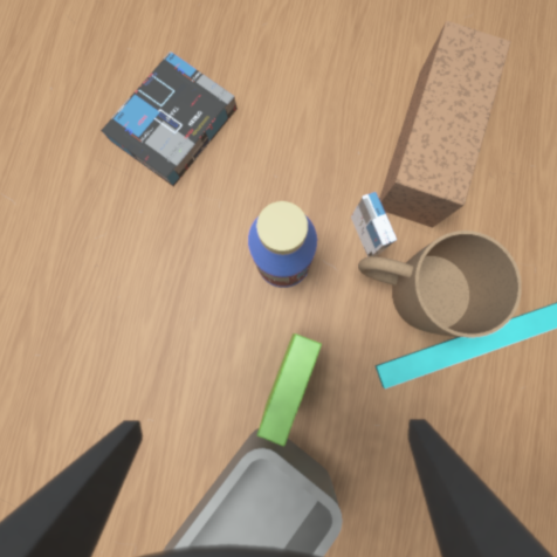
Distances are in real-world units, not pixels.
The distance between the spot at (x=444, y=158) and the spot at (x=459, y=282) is 4.3 inches.
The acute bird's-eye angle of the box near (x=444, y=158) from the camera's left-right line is 71°.
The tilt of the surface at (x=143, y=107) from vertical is 90°.
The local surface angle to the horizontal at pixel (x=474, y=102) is 0°.
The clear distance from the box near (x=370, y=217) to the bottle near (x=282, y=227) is 1.9 inches.
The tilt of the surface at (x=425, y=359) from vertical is 90°.
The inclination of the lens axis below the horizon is 82°.
